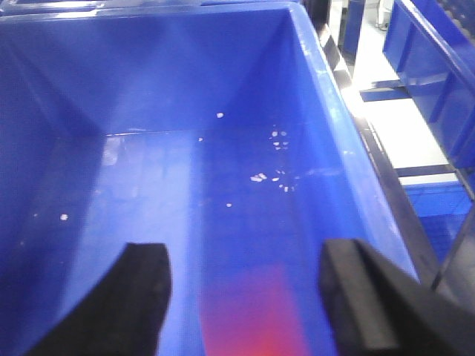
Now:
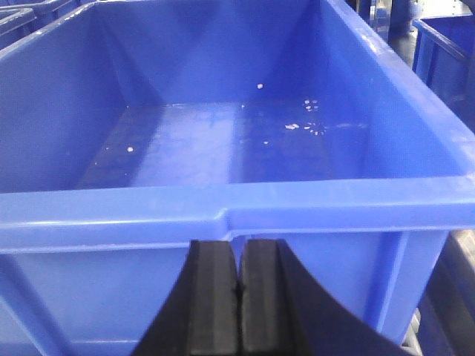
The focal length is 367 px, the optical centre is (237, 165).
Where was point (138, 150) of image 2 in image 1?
[74, 218]
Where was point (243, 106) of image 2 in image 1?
[200, 139]
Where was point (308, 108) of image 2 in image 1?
[276, 145]
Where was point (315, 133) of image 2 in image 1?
[284, 188]
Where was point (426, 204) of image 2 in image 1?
out of view
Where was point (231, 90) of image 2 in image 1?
[185, 119]
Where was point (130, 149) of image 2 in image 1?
[64, 217]
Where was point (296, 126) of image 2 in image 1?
[263, 177]
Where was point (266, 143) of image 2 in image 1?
[229, 206]
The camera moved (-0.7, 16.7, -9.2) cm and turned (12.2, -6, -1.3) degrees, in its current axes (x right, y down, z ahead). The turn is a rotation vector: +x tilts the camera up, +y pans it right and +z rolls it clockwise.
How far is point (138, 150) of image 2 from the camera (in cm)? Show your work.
In image 1: (74, 218)
Lens distortion: small
With the camera's turn undone = (74, 218) rotated by (-12.2, 6, 1.3) degrees = (109, 294)
Disparity in y = 294 − 150 = 144 px
Pixels from centre = 294 − 165 = 129 px
Depth = (focal length × move down − pixels from centre × move ahead) / disparity = (367 × 16.7 − 129 × (-9.2)) / 144 = (6128.9 − (-1186.8)) / 144 = 7315.7 / 144 = 50.8 cm
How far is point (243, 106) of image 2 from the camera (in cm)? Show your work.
In image 1: (200, 139)
Lens distortion: small
With the camera's turn undone = (200, 139) rotated by (-12.2, 6, 1.3) degrees = (238, 217)
Disparity in y = 217 − 106 = 111 px
Pixels from centre = 217 − 165 = 52 px
Depth = (focal length × move down − pixels from centre × move ahead) / disparity = (367 × 16.7 − 52 × (-9.2)) / 111 = (6128.9 − (-478.4)) / 111 = 6607.3 / 111 = 59.5 cm
